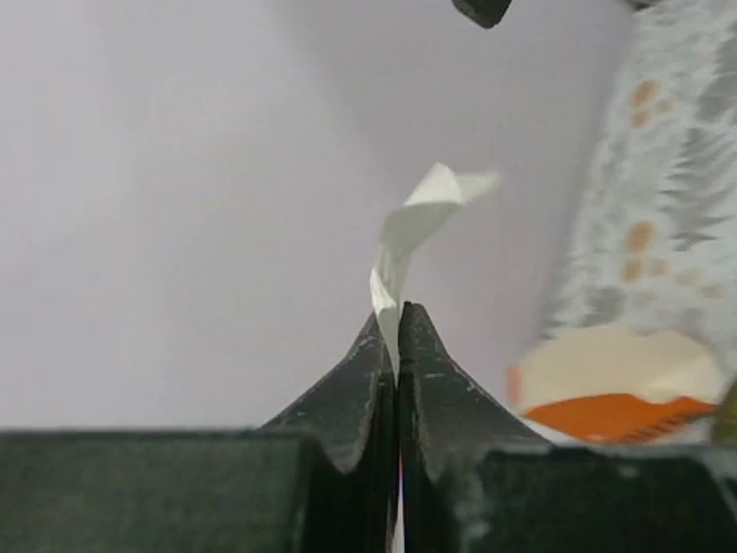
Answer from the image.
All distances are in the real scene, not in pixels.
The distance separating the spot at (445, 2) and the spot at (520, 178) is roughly 242 mm.
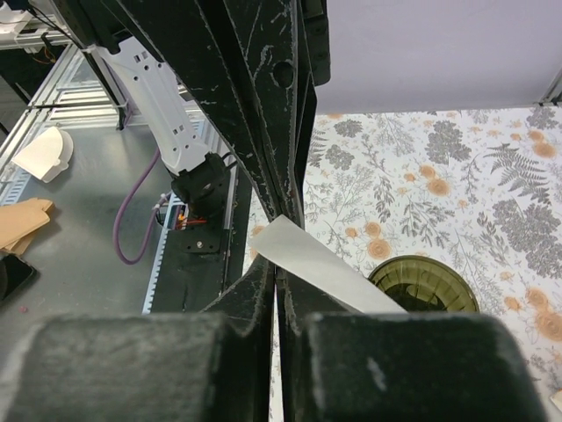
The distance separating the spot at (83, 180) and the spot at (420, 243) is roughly 691 mm.
